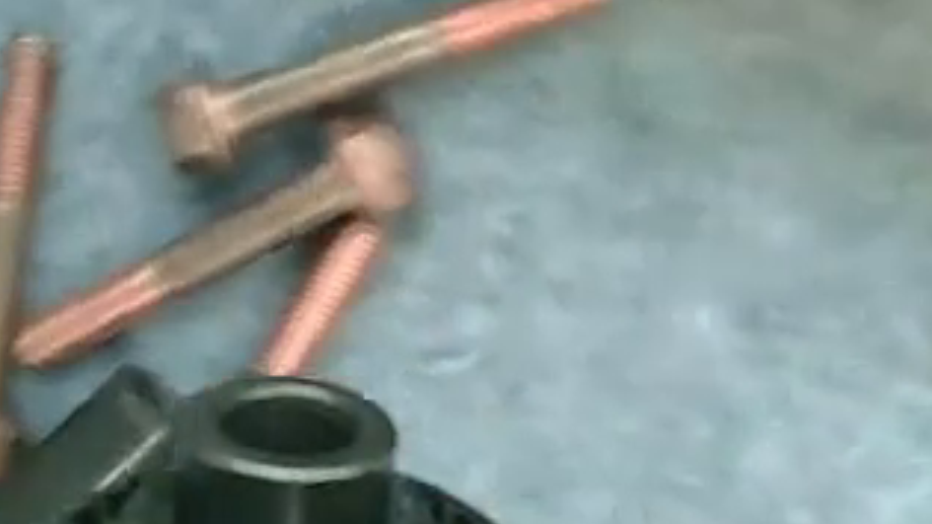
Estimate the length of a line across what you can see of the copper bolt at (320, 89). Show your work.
Real size ≈ 6.9 cm
Opposite edges: (165, 135), (574, 16)
Apparent size = √((574 − 165)² + (135 − 16)²) = 426 px
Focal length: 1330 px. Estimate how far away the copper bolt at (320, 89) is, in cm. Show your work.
Depth = focal length × real size / apparent size = 1330 × 6.9 / 426 = 21.5 cm
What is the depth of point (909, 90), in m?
0.21
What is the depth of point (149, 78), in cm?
22.6
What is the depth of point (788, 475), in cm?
21.6
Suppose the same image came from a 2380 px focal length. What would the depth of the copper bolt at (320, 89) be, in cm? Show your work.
Depth = focal length × real size / apparent size = 2380 × 6.9 / 426 = 38.5 cm
